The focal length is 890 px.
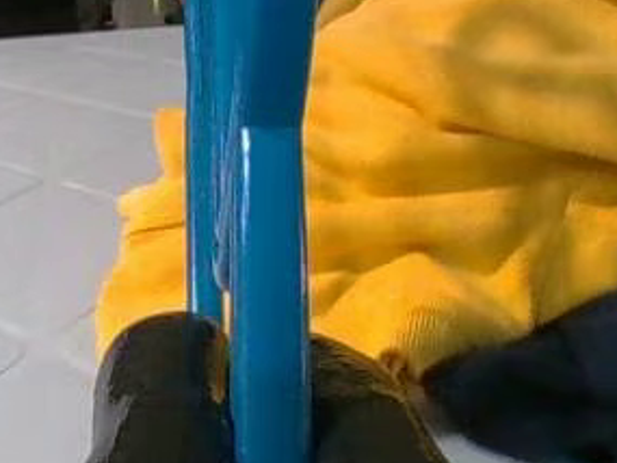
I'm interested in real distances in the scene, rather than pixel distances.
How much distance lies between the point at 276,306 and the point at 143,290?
20.3 cm

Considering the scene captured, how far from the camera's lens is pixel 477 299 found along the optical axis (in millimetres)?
248

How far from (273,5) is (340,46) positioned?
243 mm

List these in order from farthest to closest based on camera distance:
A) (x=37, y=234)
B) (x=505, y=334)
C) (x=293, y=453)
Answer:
(x=37, y=234) > (x=505, y=334) > (x=293, y=453)

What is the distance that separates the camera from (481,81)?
278mm

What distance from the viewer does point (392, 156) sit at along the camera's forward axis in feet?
0.93

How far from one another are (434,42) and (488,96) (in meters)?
0.03

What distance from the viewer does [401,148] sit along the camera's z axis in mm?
284

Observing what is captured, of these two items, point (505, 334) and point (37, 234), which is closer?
point (505, 334)

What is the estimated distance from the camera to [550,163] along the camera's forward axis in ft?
0.92

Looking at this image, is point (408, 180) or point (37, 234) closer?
point (408, 180)

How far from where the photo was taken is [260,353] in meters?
0.07

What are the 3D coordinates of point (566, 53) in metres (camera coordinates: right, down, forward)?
(0.075, -0.052, 0.280)

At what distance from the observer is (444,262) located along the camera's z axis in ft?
0.86

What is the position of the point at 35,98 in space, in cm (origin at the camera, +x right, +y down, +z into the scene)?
(-17.8, -8.7, 57.1)

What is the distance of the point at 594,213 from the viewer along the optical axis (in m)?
0.27

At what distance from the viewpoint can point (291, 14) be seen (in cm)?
7.5

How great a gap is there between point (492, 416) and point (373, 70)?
121 millimetres

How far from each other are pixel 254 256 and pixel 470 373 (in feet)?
0.58

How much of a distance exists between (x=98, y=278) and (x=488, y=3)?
164mm

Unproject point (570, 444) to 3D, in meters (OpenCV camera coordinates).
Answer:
(0.067, 0.055, 0.234)

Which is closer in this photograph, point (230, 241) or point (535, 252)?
point (230, 241)

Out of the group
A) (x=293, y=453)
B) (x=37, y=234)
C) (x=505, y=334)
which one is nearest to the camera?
(x=293, y=453)
